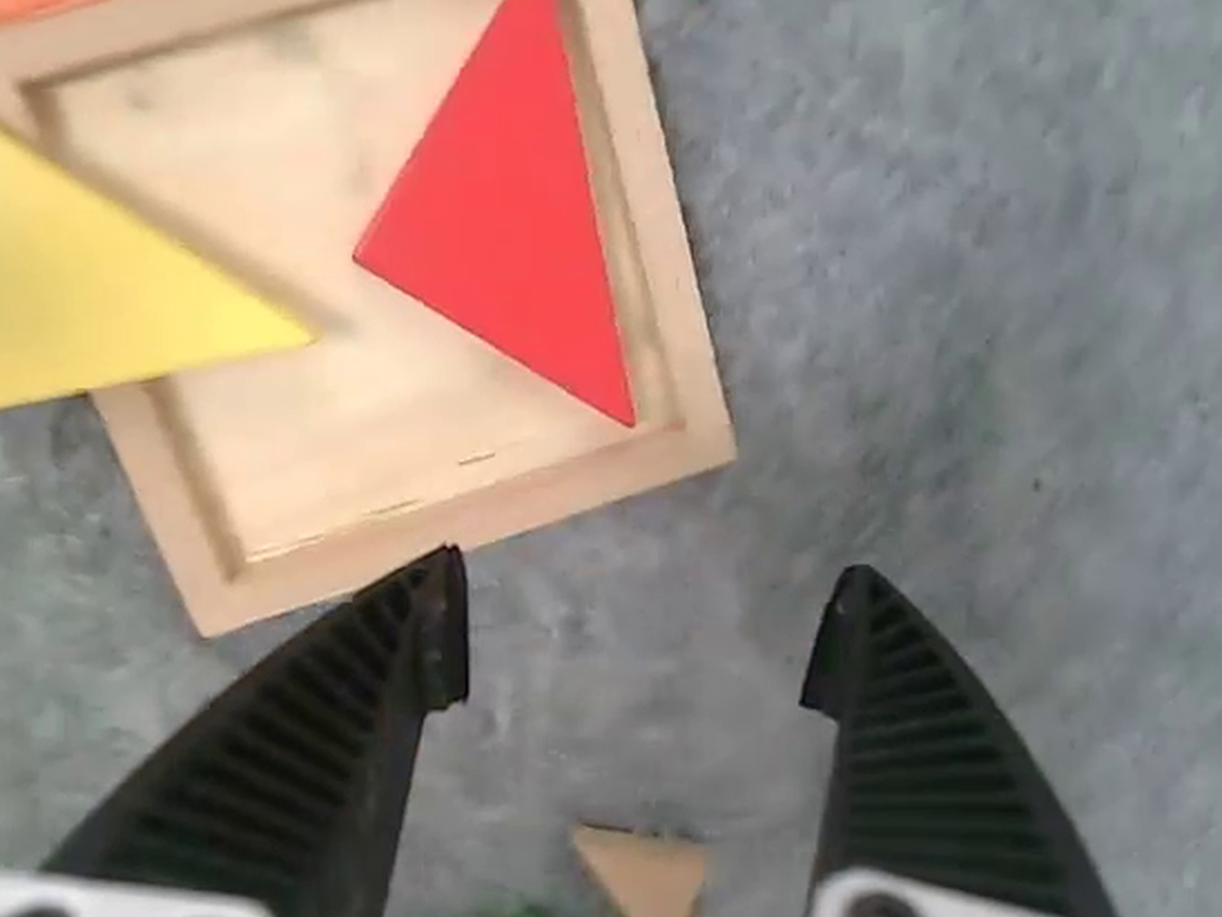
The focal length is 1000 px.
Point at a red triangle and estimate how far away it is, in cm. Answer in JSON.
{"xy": [509, 224], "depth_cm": 20.7}
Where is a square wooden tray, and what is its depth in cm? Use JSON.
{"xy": [641, 179], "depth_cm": 21.3}
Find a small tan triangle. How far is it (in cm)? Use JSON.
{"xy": [636, 880], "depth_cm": 24.8}
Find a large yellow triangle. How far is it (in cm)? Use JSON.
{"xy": [18, 257], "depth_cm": 18.1}
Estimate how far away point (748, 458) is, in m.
0.234
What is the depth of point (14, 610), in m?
0.213
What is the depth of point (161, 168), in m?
0.196
